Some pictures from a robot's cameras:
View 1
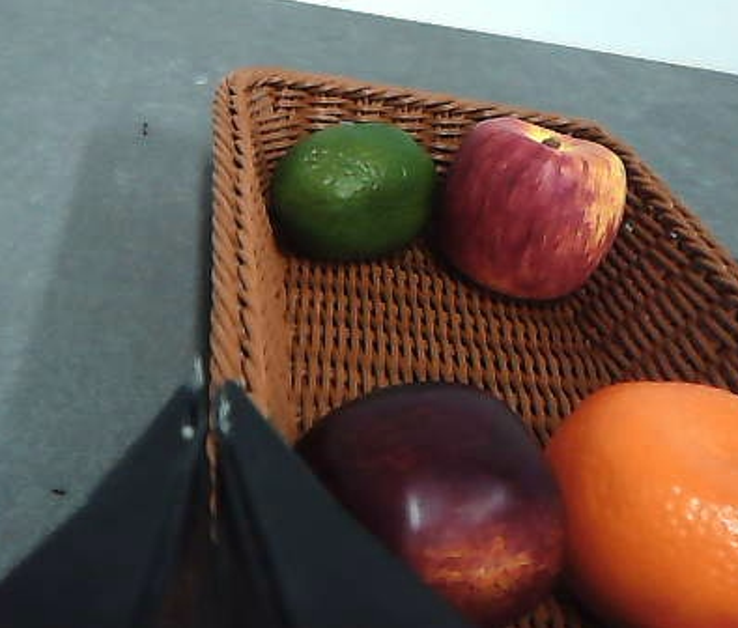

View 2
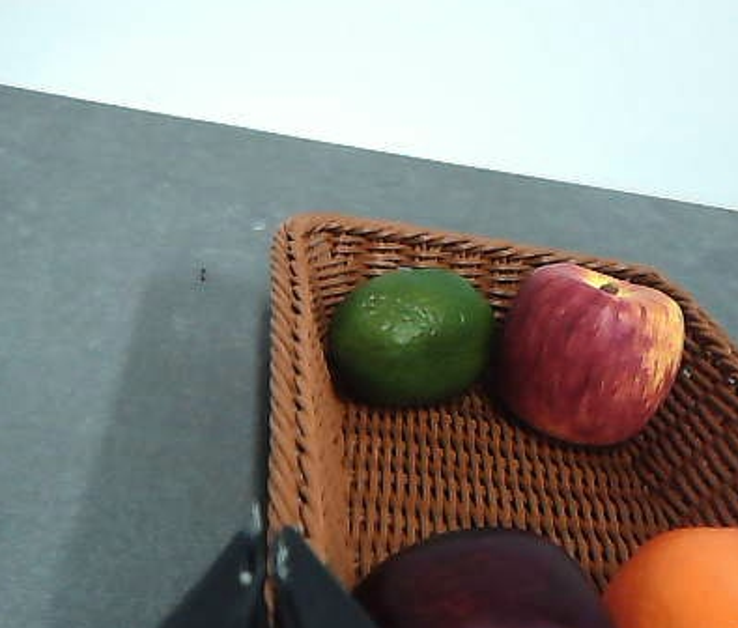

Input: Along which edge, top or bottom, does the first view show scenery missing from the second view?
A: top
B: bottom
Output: B
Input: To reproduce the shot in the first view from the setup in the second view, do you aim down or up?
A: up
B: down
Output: B
